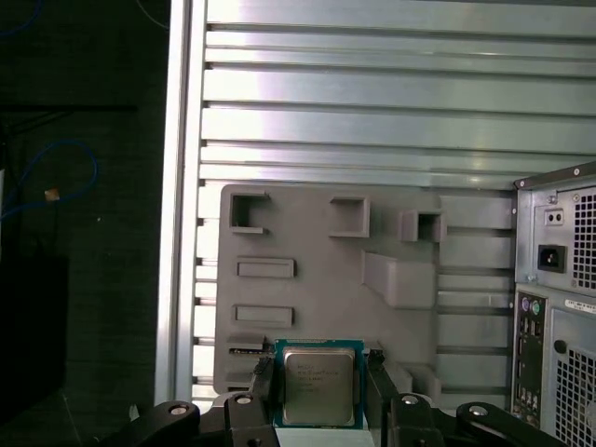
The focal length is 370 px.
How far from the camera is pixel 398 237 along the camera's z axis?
0.365m

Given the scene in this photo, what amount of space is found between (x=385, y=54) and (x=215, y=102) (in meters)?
0.180

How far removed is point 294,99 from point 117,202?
3.432ft

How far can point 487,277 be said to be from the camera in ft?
1.214

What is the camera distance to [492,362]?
36.8 centimetres

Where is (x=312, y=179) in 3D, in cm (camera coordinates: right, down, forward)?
(1.6, -5.0, 37.5)

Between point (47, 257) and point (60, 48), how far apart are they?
2.330 feet

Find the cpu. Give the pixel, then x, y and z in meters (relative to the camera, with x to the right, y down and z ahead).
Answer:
(318, 386), at (0.009, 0.065, 0.151)

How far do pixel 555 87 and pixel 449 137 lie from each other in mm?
121

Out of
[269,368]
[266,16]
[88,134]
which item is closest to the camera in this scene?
[269,368]

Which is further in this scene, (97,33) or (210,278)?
(97,33)

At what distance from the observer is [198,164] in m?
0.374

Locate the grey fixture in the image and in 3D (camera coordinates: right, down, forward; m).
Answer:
(317,244), at (0.020, 0.016, 0.365)

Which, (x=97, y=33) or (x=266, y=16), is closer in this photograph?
(x=266, y=16)

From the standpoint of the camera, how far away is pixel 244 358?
0.362m

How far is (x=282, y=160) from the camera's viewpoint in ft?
1.231

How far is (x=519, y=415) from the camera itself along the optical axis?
34.4 cm

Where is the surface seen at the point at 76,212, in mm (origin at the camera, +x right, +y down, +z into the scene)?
(-741, -53, 1234)

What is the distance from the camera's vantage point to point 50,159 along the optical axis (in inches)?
48.75
